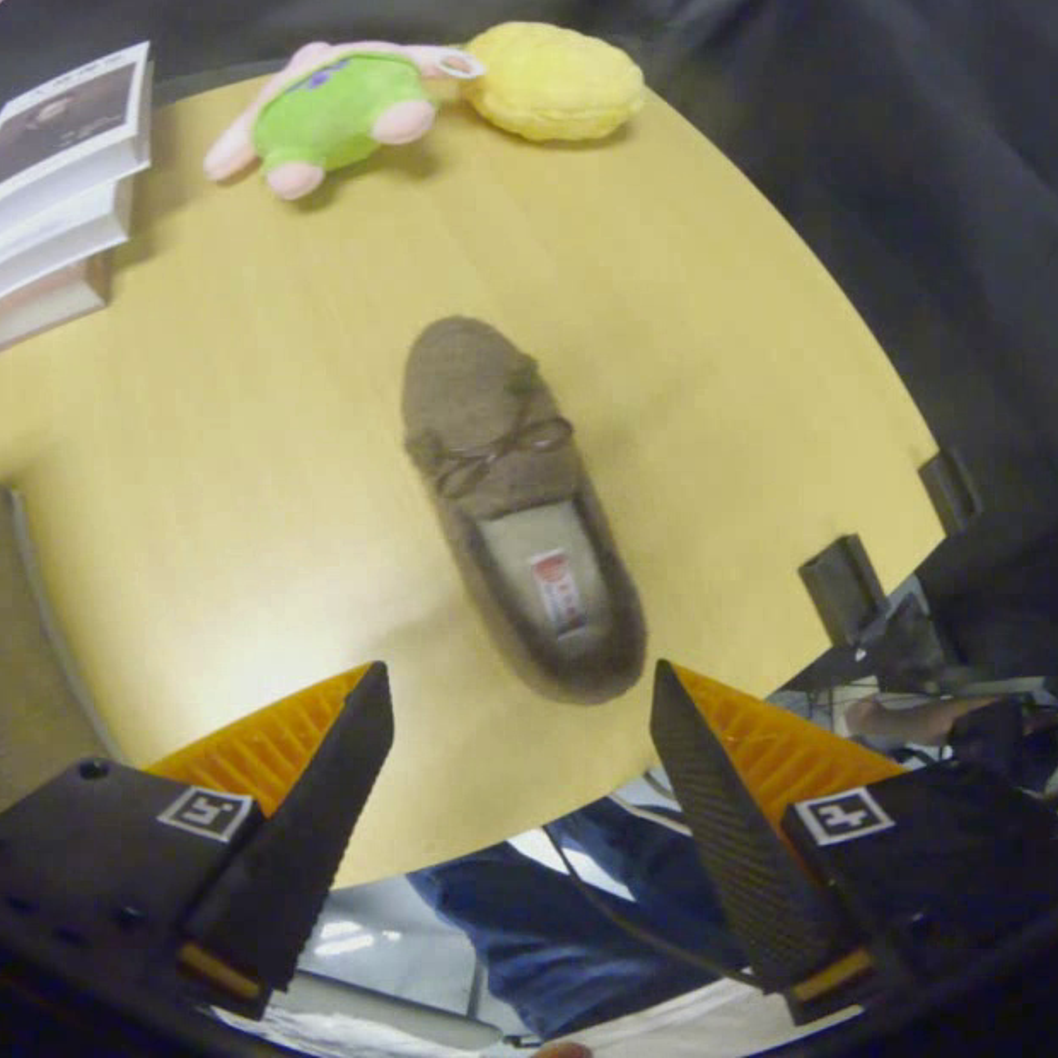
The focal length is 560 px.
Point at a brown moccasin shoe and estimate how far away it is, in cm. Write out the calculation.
Pixel: (516, 504)
Opposite edges: (447, 543), (589, 480)
Span in pixels = sqrt((589 - 447)^2 + (543 - 480)^2) = 155 px
Physical span ≈ 7.4 cm
Depth = focal length * physical span / span in pixels = 560 * 7.4 / 155 = 26.7 cm
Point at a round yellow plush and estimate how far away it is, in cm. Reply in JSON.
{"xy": [553, 82], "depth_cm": 35.6}
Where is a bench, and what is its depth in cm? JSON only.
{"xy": [243, 425], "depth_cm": 30.5}
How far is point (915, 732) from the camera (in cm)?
79.5
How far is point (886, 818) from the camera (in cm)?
6.0
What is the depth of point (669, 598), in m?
0.320
